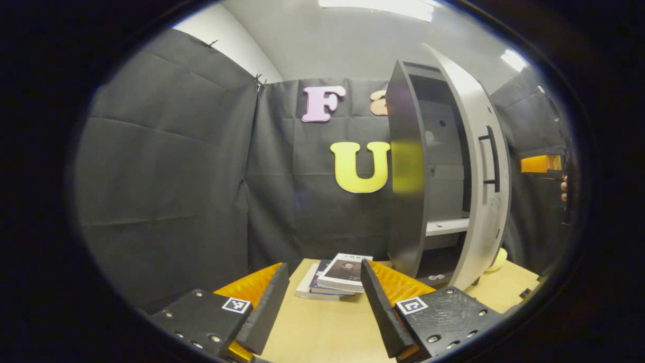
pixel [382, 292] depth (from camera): 0.086 metres
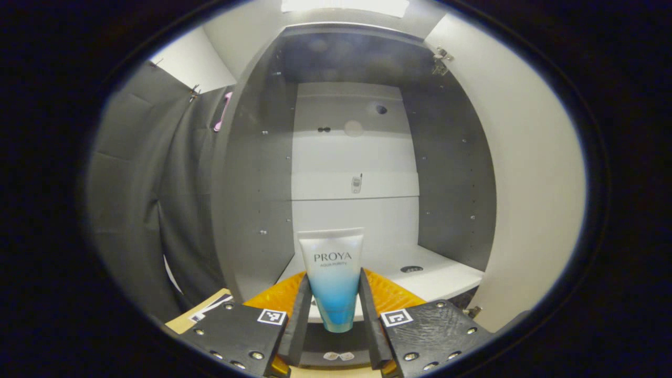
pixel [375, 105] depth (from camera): 0.512 metres
